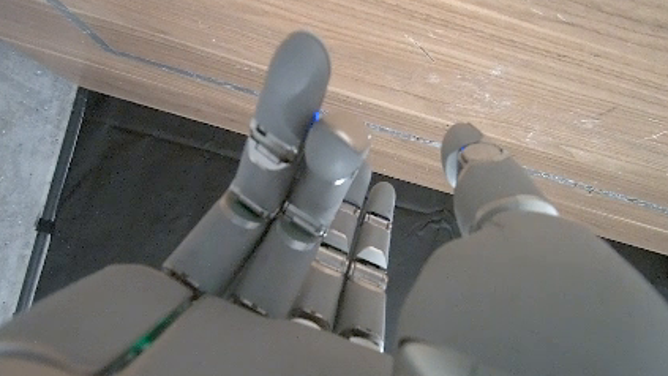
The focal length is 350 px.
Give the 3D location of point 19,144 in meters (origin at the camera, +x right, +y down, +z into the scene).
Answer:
(-0.563, -0.068, 0.650)

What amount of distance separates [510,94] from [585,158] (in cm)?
15.3

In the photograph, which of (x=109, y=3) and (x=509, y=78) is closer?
(x=509, y=78)

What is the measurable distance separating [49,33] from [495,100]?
55.2 centimetres

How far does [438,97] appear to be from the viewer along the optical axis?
0.357 metres

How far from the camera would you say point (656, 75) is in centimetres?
24.2

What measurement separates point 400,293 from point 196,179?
0.461m

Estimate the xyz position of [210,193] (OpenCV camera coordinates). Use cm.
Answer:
(-24.4, 1.4, 70.5)

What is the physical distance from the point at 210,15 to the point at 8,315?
0.737 metres

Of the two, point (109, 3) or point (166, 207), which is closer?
point (109, 3)

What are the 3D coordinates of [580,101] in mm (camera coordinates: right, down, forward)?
(200, -63, 294)

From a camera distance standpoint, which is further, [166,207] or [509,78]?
[166,207]

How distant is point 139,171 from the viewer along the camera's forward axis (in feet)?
2.366

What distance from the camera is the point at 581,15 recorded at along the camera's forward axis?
21.4 cm

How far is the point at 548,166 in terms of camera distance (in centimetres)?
44.4

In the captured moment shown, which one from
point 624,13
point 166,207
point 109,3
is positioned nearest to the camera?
point 624,13

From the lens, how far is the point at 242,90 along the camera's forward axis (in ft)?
1.613

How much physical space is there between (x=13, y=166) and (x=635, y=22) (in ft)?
2.829

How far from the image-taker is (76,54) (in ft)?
1.752

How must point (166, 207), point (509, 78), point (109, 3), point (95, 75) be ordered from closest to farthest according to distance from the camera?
point (509, 78), point (109, 3), point (95, 75), point (166, 207)

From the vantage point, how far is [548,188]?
0.529 metres

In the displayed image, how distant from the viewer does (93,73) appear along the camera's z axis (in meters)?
0.603

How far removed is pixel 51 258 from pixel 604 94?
0.912 meters
